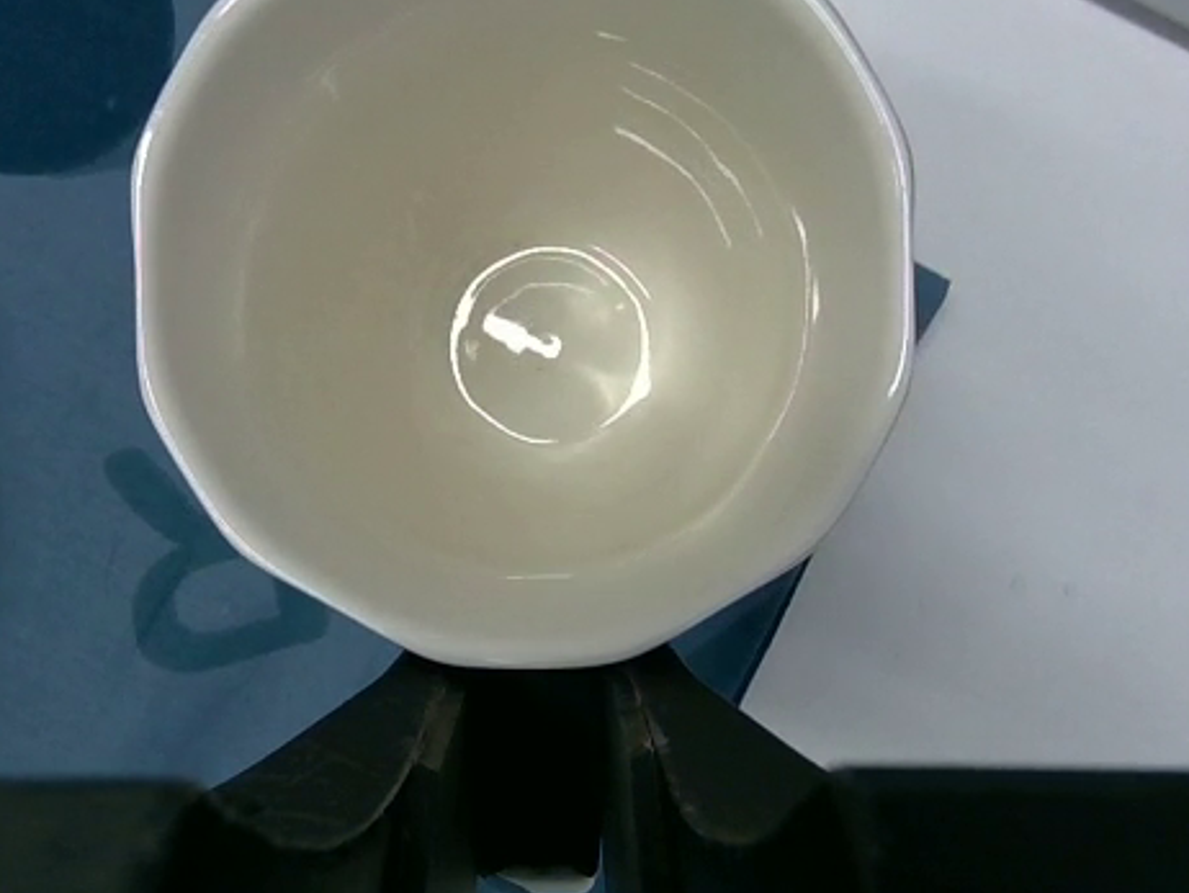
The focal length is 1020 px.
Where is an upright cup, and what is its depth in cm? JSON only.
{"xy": [523, 268], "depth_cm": 13.0}
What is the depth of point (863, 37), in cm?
24.6
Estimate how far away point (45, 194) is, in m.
0.24
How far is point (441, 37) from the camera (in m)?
0.11
